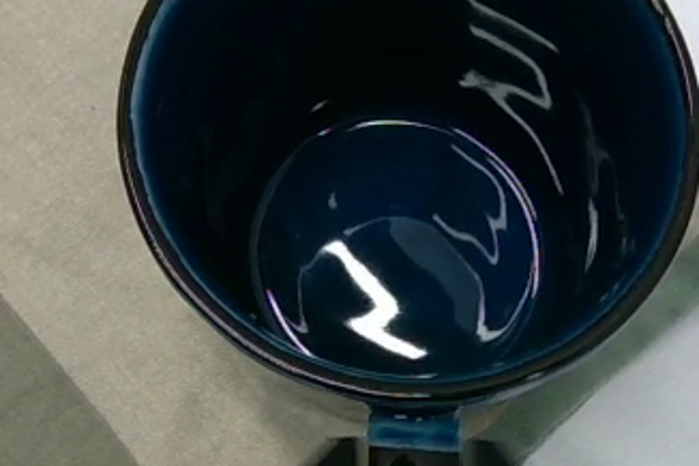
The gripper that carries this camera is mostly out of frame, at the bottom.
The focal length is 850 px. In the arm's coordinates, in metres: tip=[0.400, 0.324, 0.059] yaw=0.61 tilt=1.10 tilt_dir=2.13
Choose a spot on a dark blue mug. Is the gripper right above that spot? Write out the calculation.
Dark blue mug: pixel (410, 127)
Where the gripper would land: (412, 456)
Error right in the image ≈ 0.001 m
Error up in the image ≈ 0.073 m
Image right, in the arm's axes = (cos(yaw), sin(yaw)) = (cos(0.61), sin(0.61)) = (0.820, 0.573)
Image up, in the arm's axes = (-sin(yaw), cos(yaw)) = (-0.573, 0.820)
Move = error right × image right + error up × image up = 0.001 × (0.820, 0.573) + 0.073 × (-0.573, 0.820) = (-0.041, 0.060) m
New position = tip + move = (0.400, 0.324) + (-0.041, 0.060) = (0.359, 0.384) m
Distance to move = √((-0.041)² + 0.060²) = 0.073 m
Lined up (within 0.02 m)? 0.073 ≥ 0.02, so no
